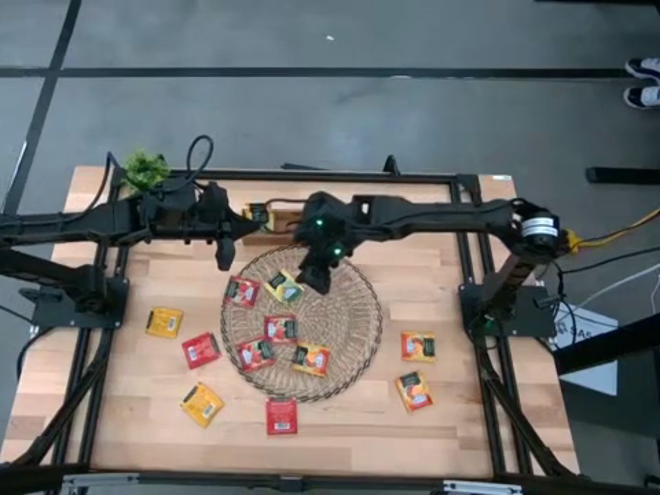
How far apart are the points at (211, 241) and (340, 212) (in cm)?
24.4
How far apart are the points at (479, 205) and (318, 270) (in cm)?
30.2
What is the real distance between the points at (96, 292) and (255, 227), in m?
0.36
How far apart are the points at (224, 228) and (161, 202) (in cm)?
14.0
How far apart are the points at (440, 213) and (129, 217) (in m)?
0.51
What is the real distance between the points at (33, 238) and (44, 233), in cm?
2.2
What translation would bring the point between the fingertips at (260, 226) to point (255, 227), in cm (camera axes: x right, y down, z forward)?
-1.0, 0.3, -1.5
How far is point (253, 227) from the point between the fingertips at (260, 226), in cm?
2.1
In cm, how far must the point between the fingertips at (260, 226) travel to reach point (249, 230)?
2.8
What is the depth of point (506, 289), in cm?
87.3
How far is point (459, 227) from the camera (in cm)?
70.8
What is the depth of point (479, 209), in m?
0.69
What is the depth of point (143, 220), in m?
0.72
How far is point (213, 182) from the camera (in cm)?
77.5
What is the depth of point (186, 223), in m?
0.77
